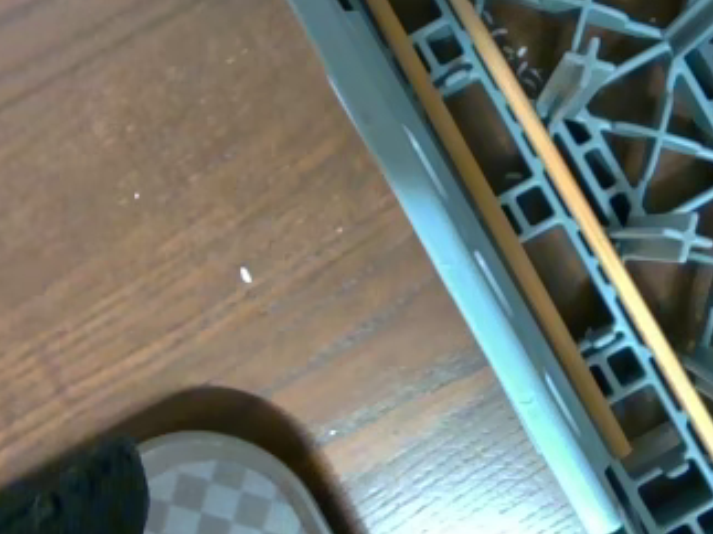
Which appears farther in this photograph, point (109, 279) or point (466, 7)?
point (109, 279)

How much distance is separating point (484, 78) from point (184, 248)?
0.439 feet

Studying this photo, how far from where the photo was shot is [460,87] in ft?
0.852

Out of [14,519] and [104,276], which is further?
[104,276]

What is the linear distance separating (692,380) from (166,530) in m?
0.210

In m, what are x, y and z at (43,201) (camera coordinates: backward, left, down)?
(-0.304, 0.121, -0.026)

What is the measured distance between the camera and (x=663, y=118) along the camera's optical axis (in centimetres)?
24.1

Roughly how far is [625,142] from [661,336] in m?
0.073

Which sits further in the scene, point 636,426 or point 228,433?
point 228,433

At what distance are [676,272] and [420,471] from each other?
4.93 inches

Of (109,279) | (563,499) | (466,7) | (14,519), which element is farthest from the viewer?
(109,279)

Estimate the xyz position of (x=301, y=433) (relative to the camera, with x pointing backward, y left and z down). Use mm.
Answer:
(-289, 20, 64)

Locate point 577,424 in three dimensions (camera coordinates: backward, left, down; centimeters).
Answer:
(-21.2, -6.7, 4.8)

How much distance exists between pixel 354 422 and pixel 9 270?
0.487ft

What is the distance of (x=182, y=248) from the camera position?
0.295 m

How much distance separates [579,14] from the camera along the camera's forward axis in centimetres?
25.8

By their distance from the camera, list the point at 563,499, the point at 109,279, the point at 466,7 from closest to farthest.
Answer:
the point at 466,7
the point at 563,499
the point at 109,279

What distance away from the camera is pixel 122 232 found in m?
0.299

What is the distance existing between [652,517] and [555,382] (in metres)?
0.079

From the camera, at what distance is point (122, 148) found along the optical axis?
0.297 m

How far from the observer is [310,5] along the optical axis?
177 mm

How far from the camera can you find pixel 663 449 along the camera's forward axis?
25.3 cm

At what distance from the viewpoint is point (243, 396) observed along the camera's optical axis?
0.293 m
